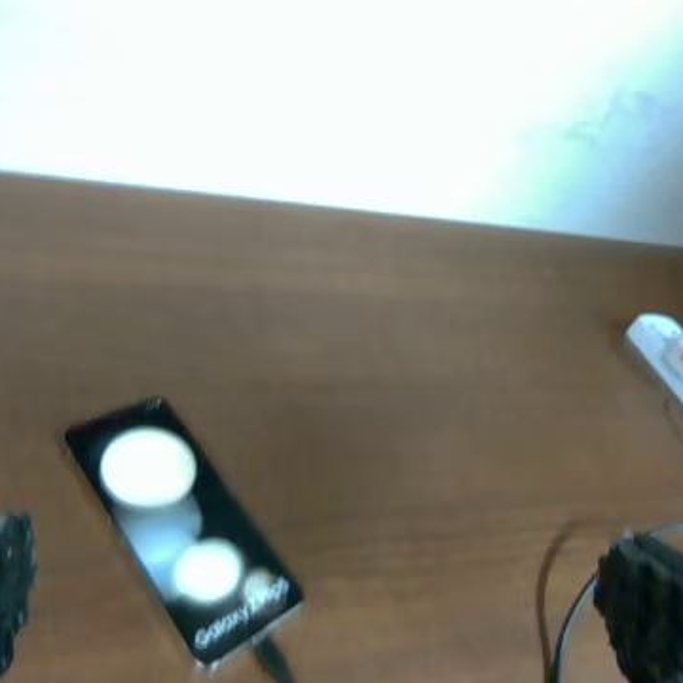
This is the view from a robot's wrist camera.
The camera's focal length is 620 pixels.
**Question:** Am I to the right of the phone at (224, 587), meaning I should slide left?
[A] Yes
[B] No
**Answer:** [A]

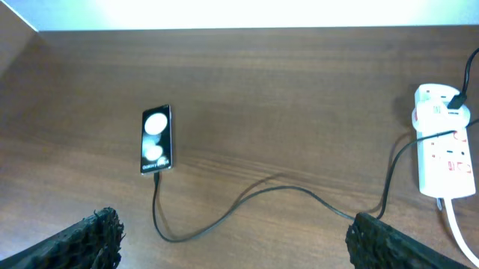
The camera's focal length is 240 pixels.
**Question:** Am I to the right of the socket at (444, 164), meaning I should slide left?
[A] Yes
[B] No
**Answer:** [B]

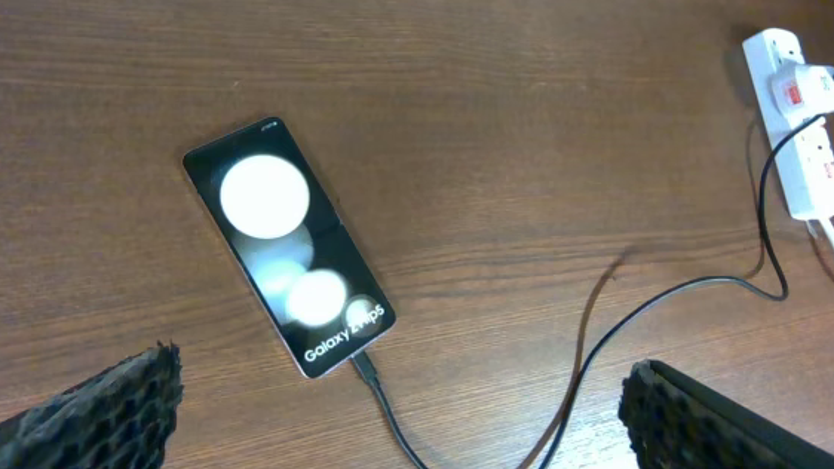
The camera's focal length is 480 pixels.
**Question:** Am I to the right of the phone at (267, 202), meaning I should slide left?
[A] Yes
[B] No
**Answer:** [A]

